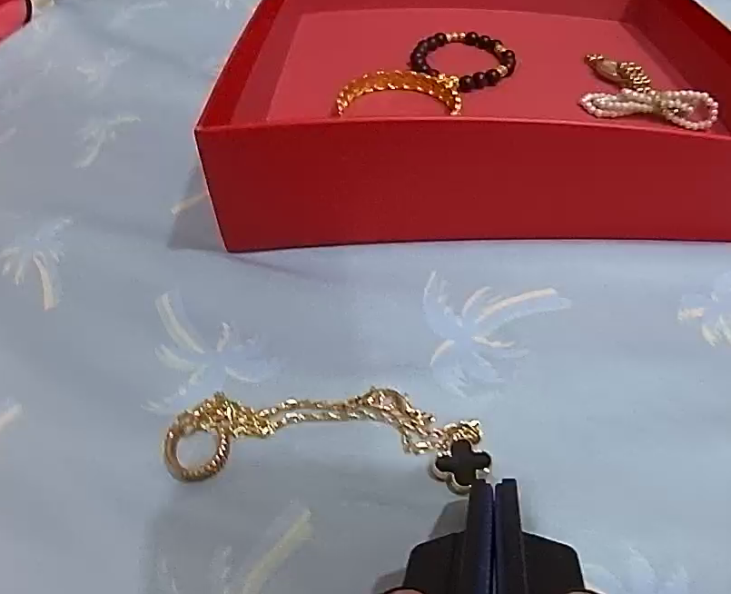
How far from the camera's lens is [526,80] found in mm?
273

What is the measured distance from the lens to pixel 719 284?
0.17 m

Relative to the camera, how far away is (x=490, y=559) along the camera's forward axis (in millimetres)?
88

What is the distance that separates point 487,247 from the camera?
18.5cm

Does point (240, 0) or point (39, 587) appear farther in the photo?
point (240, 0)

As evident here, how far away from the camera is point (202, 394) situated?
0.495 feet

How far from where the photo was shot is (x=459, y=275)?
6.99 inches

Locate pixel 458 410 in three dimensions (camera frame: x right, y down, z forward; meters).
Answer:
(0.024, 0.030, 0.143)

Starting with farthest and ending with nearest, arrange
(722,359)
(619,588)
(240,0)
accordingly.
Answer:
(240,0) > (722,359) > (619,588)

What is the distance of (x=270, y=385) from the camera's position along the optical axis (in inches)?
5.98

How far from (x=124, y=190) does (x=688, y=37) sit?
1.033ft

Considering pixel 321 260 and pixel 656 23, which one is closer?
pixel 321 260

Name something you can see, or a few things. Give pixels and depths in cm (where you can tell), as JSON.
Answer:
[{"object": "gold chain necklace", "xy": [303, 411]}, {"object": "pale blue cloth", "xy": [40, 578], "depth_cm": 11.4}, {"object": "black clover pendant", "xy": [462, 466]}, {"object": "open red box", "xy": [521, 196], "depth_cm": 17.3}]

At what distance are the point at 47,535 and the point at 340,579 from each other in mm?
82

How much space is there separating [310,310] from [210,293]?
3.5 centimetres

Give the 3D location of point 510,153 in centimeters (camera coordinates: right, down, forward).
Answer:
(4.2, -4.4, 16.0)

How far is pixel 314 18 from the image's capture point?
0.34m

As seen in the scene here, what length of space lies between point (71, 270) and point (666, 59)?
34.7 centimetres
